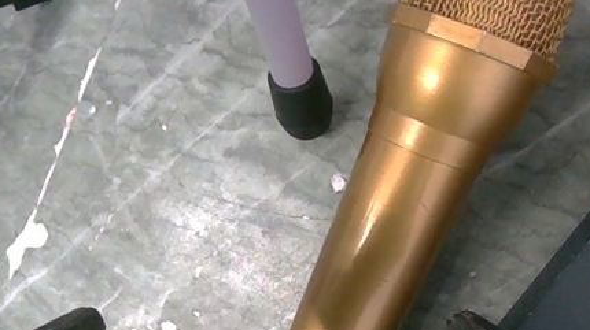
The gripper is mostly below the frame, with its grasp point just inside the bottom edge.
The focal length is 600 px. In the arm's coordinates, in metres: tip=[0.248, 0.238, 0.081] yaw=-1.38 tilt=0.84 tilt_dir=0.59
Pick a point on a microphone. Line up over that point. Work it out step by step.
Microphone: at (480, 14)
Going straight down, the gripper lands at: (327, 296)
Error right in the picture ≈ 0.044 m
Error up in the picture ≈ 0.076 m
Picture right, in the arm's axes = (cos(yaw), sin(yaw)) = (cos(-1.38), sin(-1.38)) = (0.190, -0.982)
Picture up, in the arm's axes = (-sin(yaw), cos(yaw)) = (0.982, 0.190)
Move = error right · picture right + error up · picture up = 0.044 · (0.190, -0.982) + 0.076 · (0.982, 0.190) = (0.083, -0.029) m
New position = tip + move = (0.248, 0.238) + (0.083, -0.029) = (0.331, 0.209) m
Distance to move = √(0.083² + (-0.029)²) = 0.088 m
Lined up before moving (within 0.02 m)? 0.088 ≥ 0.02, so no
